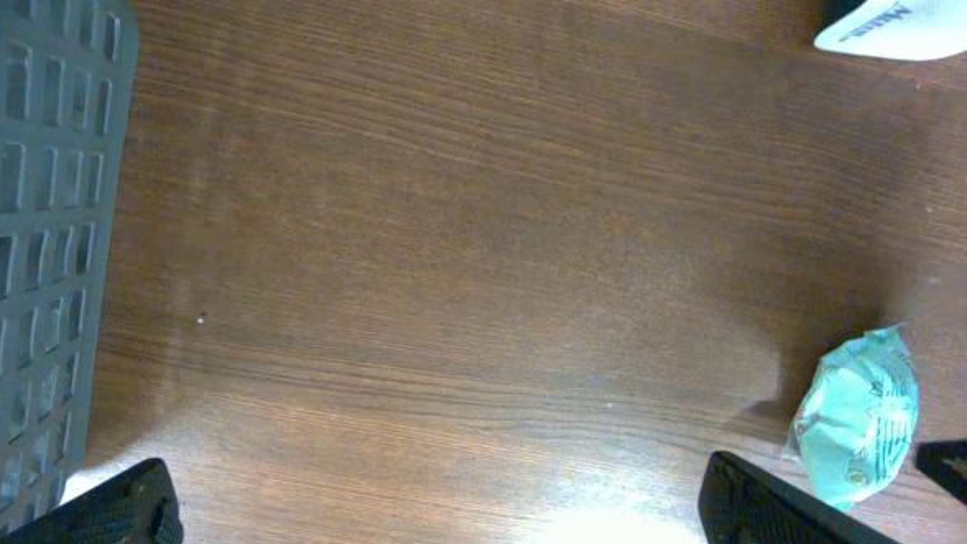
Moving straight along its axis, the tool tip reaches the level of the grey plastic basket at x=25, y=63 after 16.3 cm.
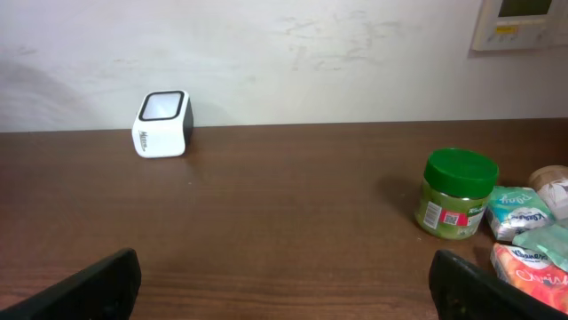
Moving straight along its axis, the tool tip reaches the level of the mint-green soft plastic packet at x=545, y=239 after 14.3 cm.
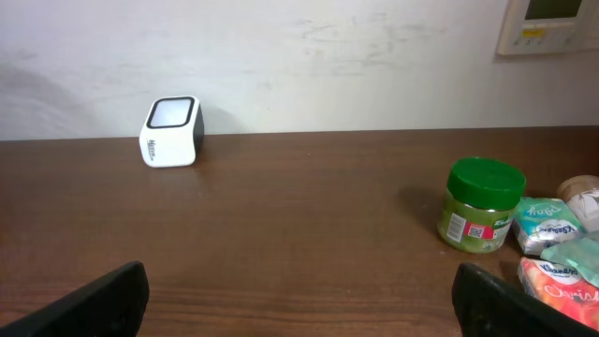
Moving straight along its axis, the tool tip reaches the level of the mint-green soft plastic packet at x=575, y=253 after 14.3 cm.
